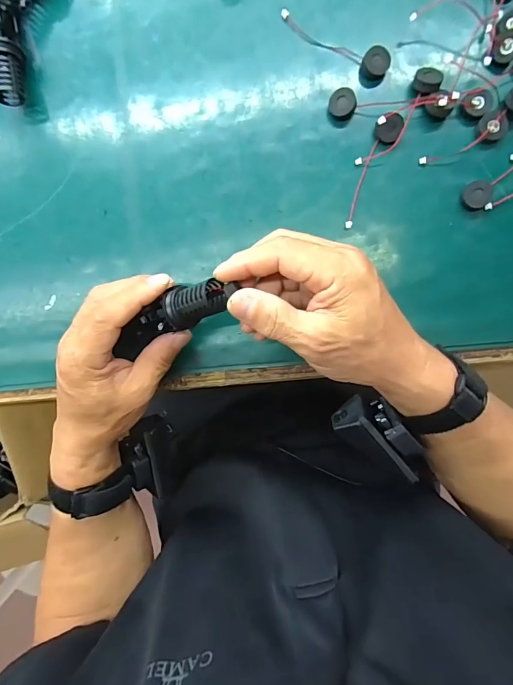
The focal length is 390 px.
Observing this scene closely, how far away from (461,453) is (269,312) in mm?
171

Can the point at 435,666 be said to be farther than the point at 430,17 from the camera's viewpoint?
No

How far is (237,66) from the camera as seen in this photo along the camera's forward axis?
12.14 inches

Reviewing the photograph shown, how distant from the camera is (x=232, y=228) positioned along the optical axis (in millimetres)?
323

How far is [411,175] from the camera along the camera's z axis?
308 mm

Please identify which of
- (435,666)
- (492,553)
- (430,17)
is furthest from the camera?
(430,17)

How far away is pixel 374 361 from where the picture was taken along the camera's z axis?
23.1 centimetres

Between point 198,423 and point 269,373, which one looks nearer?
point 269,373

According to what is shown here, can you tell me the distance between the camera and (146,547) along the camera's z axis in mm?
366

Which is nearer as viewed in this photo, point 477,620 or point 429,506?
point 477,620

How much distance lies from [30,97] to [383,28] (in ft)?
0.970

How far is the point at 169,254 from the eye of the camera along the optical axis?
0.328m

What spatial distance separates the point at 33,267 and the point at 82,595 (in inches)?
10.91

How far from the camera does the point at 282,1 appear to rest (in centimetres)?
29.9

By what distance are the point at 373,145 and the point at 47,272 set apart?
0.297 metres

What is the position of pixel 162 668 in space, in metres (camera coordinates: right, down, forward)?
(-0.051, 0.174, 0.210)

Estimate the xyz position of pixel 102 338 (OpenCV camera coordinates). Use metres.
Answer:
(-0.102, -0.003, 0.253)

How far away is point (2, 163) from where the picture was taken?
12.83 inches

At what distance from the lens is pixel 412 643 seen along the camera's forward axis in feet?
0.648

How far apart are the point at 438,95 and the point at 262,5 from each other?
6.18 inches

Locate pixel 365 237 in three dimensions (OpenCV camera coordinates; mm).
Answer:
(89, -86, 316)

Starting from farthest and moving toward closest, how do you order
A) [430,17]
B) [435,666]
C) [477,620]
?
[430,17], [477,620], [435,666]

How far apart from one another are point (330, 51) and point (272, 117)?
0.067m
